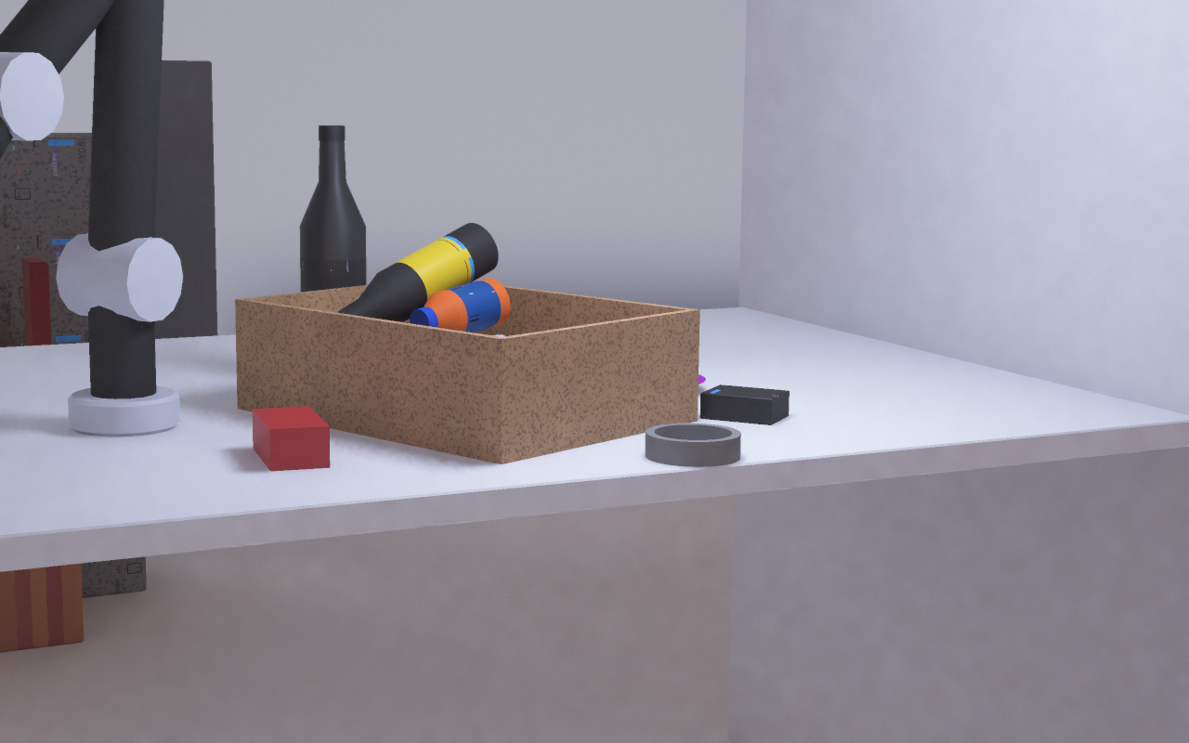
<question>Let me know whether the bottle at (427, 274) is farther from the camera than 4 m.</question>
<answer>no</answer>
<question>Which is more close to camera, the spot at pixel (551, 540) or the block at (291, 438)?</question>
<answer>block at (291, 438)</answer>
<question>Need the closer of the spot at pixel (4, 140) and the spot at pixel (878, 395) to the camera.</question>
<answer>spot at pixel (4, 140)</answer>
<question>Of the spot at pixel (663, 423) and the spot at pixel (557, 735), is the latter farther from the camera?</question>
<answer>yes</answer>
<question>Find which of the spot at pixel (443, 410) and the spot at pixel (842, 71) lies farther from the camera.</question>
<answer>spot at pixel (842, 71)</answer>
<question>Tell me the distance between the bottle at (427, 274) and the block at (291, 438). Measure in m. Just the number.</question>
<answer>0.35</answer>
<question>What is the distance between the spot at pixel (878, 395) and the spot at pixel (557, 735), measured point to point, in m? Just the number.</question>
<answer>1.13</answer>
